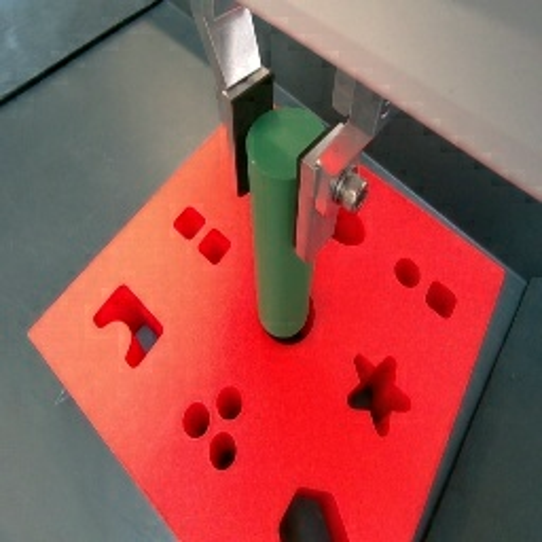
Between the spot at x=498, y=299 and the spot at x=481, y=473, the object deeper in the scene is the spot at x=498, y=299.
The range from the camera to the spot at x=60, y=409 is 24 cm.
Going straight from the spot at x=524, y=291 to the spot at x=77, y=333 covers 35 cm.
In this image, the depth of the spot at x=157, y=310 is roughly 21 cm.
